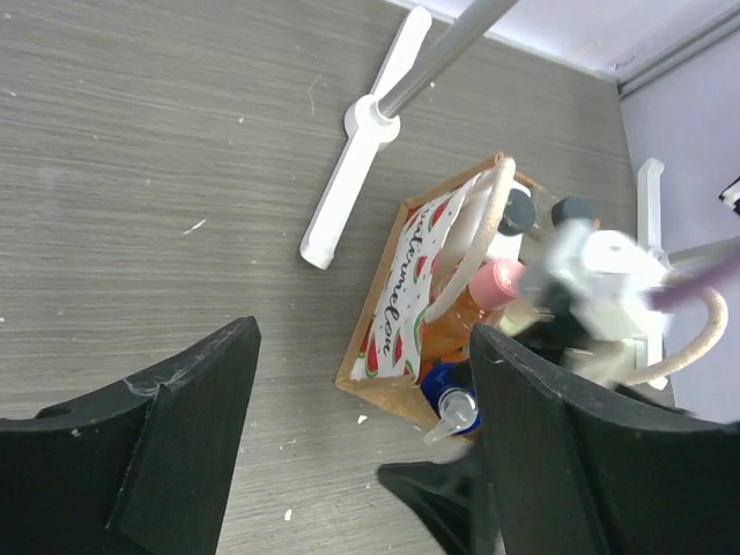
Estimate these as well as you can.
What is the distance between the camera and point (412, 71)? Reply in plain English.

Roughly 42.5 cm.

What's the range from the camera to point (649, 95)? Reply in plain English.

It's roughly 76.6 cm from the lens.

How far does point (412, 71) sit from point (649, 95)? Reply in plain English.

I'd say 56.8 cm.

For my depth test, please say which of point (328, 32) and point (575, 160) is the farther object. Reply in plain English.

That's point (575, 160).

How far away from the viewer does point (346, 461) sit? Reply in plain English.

Estimated at 42.8 cm.

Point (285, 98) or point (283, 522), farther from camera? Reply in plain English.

My answer is point (285, 98).

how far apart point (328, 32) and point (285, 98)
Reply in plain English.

Roughly 11.4 cm in a straight line.

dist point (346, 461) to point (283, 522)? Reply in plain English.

~7.5 cm

